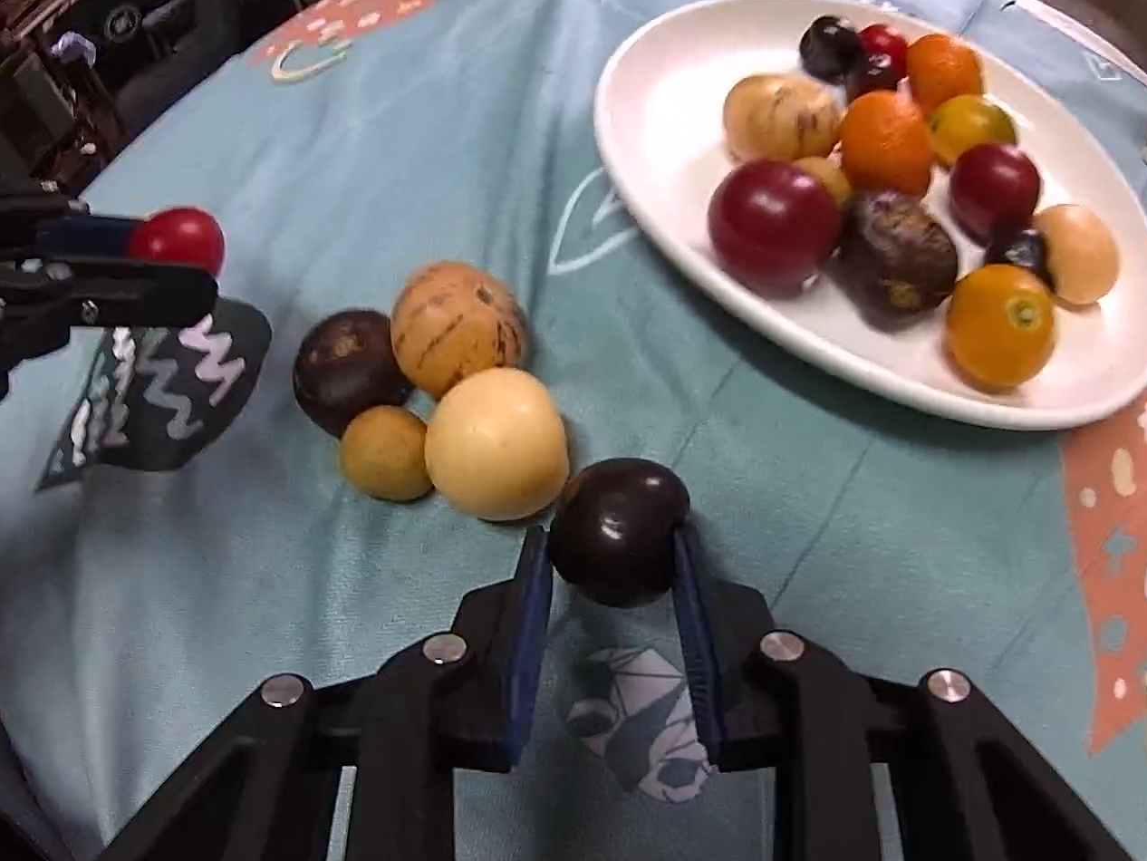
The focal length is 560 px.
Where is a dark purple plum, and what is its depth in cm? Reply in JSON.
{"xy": [621, 517], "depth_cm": 11.5}
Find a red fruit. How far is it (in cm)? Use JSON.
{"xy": [179, 238], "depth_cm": 11.2}
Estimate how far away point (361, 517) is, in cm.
15.0
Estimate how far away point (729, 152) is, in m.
0.203
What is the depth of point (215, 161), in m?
0.243
